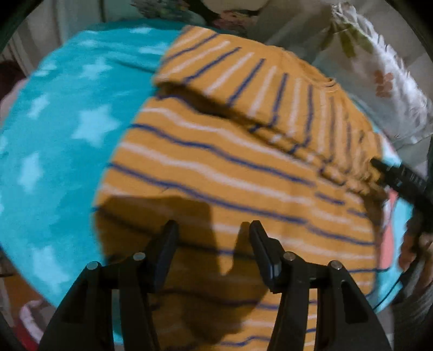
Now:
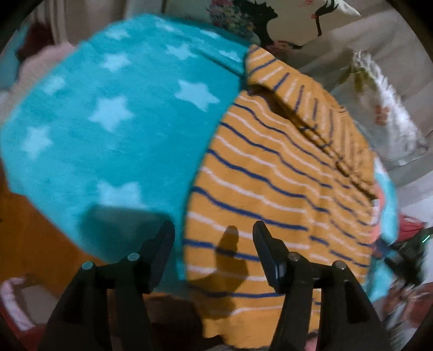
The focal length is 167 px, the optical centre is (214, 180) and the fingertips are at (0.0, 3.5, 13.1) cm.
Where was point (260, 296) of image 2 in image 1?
out of view
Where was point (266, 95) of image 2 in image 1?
[183, 92]
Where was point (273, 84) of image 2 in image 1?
[189, 73]
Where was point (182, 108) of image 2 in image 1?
[78, 150]
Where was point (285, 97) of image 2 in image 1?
[209, 88]
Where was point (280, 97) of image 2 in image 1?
[200, 90]
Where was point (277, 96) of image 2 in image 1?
[194, 90]
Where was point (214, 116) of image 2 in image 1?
[109, 151]
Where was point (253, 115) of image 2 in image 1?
[157, 132]
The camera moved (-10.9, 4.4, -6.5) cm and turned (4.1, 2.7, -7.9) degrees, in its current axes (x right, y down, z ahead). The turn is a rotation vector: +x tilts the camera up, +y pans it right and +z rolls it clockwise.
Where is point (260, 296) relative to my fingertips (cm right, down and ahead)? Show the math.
Match in image 1: out of view, so can't triangulate
Depth ≈ 11.9 cm
Right of the camera ≈ 4.2 cm
Down from the camera ≈ 10.4 cm
Offset = (right, down, depth) − fingertips = (4.2, 10.4, 11.9) − (0.0, 3.5, 13.1) = (4.2, 6.9, -1.2) cm
Would closing now pinch that exact spot? no
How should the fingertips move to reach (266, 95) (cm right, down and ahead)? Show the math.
Match in image 1: (183, 92)
Lens distortion: too large to triangulate
Depth ≈ 22.2 cm
Right of the camera ≈ 8.1 cm
Down from the camera ≈ -13.0 cm
Offset = (right, down, depth) − fingertips = (8.1, -13.0, 22.2) − (0.0, 3.5, 13.1) = (8.1, -16.5, 9.1) cm
Would closing now pinch that exact spot? no
